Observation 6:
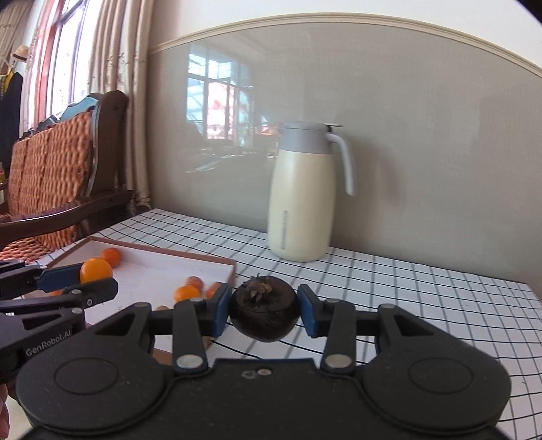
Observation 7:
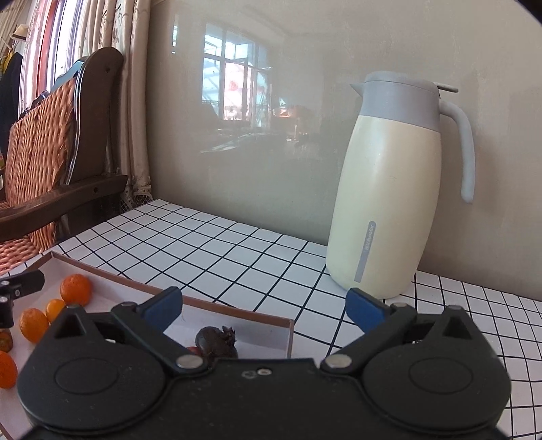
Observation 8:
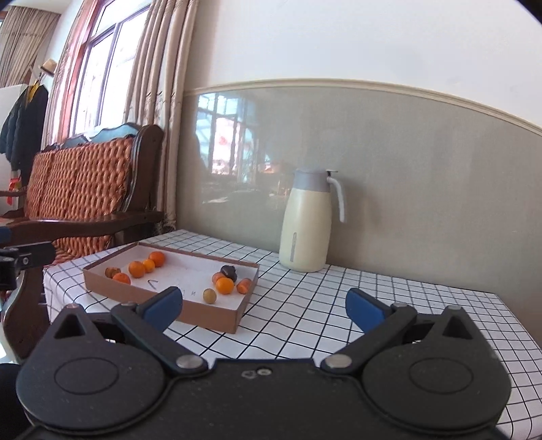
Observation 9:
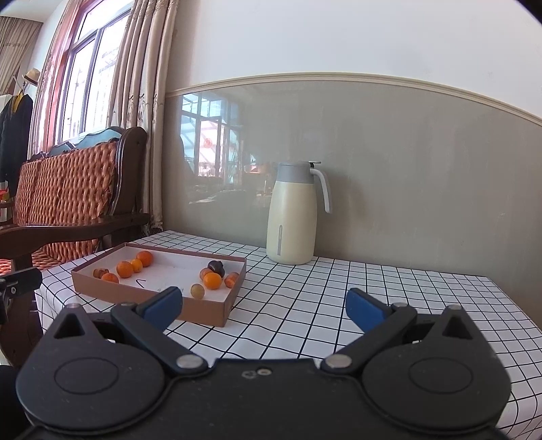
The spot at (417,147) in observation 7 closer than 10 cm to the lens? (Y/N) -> N
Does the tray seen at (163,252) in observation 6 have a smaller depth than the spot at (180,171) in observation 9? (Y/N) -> Y
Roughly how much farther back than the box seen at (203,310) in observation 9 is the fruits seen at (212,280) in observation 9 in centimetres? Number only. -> 12.3
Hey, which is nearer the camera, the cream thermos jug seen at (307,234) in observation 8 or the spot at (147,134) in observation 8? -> cream thermos jug seen at (307,234) in observation 8
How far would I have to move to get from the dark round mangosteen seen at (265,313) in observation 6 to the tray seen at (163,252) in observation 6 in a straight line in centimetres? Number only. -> 36.8
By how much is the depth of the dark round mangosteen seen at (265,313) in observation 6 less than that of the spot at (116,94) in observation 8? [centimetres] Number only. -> 115.8
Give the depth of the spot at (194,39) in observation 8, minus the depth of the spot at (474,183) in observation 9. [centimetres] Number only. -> 30.3
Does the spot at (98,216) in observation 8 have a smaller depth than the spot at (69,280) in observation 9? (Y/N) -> N
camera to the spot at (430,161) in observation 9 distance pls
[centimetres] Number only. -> 60.8
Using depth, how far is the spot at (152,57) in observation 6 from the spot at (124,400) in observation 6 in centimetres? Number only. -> 94.8
